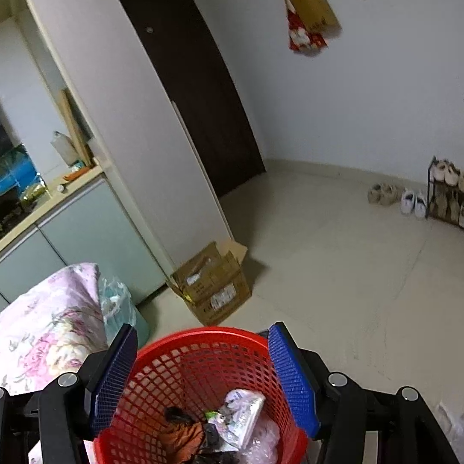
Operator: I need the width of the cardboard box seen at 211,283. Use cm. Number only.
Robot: 31
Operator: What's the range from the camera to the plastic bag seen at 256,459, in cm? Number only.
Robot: 24
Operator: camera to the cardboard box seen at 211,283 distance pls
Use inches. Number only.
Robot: 41
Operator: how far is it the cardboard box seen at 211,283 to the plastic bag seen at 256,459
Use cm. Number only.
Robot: 83
